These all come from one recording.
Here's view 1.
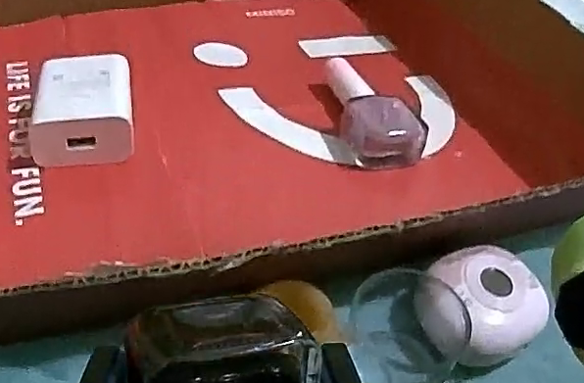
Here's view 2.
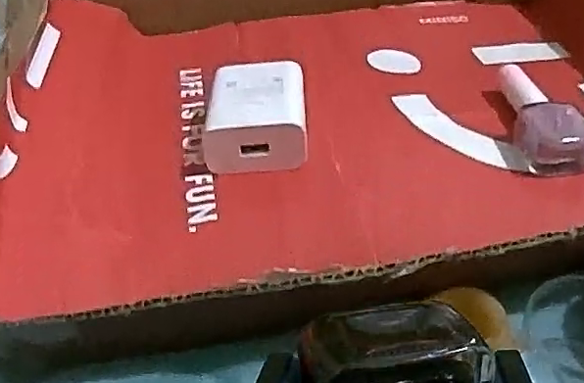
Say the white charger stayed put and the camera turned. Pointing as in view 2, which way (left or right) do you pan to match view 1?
Right.

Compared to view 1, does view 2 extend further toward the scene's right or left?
Left.

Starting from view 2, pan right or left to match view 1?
Right.

